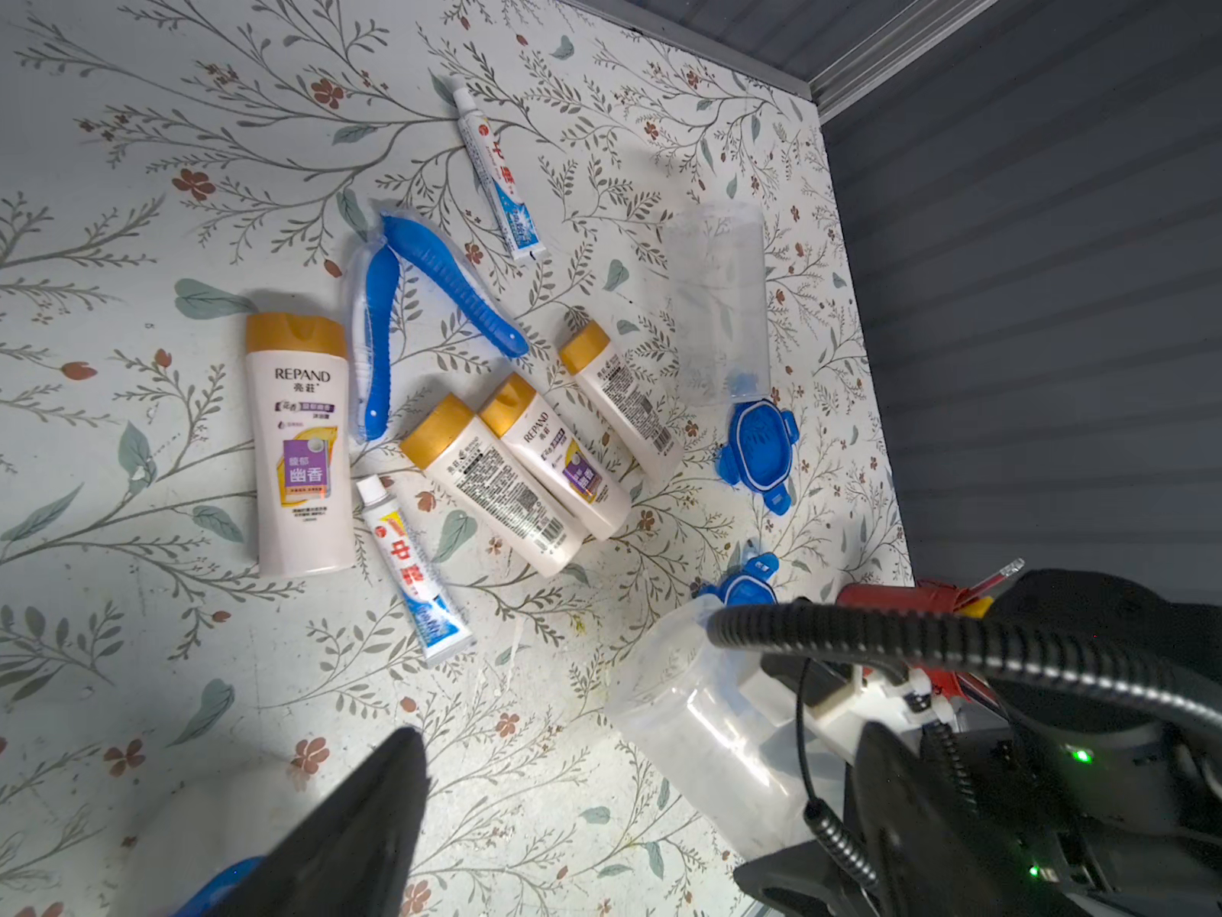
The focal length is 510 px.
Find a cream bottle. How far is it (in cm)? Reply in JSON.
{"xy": [521, 418], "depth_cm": 31.4}
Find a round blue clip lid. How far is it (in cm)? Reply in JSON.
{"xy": [754, 460], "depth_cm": 48.2}
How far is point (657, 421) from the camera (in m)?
0.381
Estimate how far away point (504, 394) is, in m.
0.310
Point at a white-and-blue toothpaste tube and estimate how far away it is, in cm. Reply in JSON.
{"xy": [444, 632], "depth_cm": 28.2}
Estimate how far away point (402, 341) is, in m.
0.300
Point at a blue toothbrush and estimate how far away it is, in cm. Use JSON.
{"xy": [414, 240], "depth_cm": 29.4}
